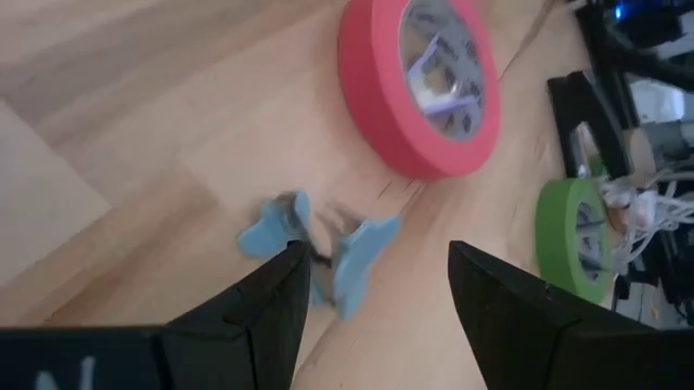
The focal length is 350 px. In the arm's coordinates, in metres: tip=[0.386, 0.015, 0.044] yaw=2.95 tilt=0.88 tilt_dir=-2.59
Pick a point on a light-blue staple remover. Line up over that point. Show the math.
Light-blue staple remover: at (320, 255)
Spot straight below the gripper: (363, 259)
Offset right in the picture ≈ 0.003 m
Offset up in the picture ≈ 0.003 m
Picture right, in the arm's axes = (cos(yaw), sin(yaw)) = (cos(2.95), sin(2.95)) = (-0.982, 0.190)
Picture up, in the arm's axes = (-sin(yaw), cos(yaw)) = (-0.190, -0.982)
Move = offset right * picture right + offset up * picture up = 0.003 * (-0.982, 0.190) + 0.003 * (-0.190, -0.982) = (-0.004, -0.002) m
New position = tip + move = (0.386, 0.015) + (-0.004, -0.002) = (0.382, 0.013) m
Distance to move = sqrt((-0.004)^2 + (-0.002)^2) = 0.004 m
Lined up before the move (within 0.02 m)? 0.004 < 0.02, so yes
